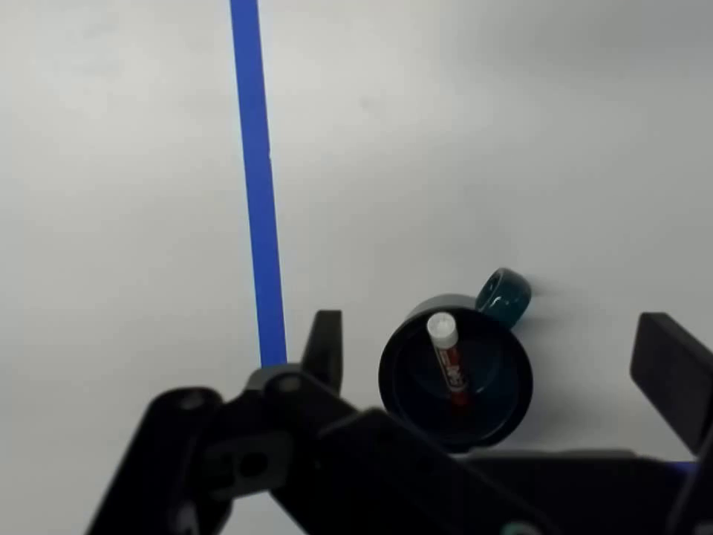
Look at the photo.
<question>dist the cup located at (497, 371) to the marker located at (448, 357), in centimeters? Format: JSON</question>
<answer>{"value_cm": 7.5}</answer>
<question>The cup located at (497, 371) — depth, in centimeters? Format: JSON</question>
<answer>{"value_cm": 42.0}</answer>
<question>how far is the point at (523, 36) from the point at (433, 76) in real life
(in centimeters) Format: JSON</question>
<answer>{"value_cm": 7.5}</answer>
